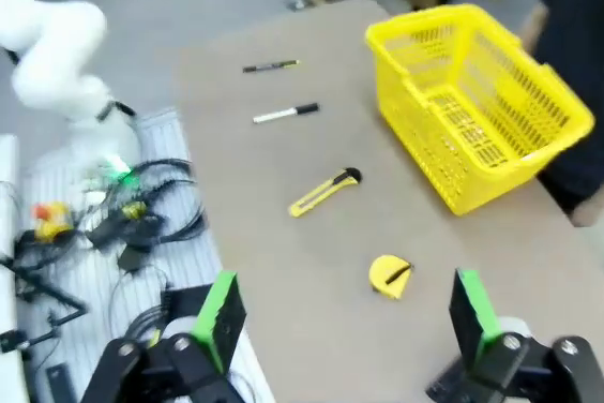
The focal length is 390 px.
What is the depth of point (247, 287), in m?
0.572
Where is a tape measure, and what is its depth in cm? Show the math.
Location: (390, 275)
Opposite edges: (370, 266), (406, 283)
Size in the image = √((406 − 370)² + (283 − 266)²) = 40 px
Physical size ≈ 6.0 cm
Depth = focal length × physical size / size in the image = 390 × 6.0 / 40 = 58.5 cm
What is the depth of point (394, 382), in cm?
48.8
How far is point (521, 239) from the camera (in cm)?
62.3
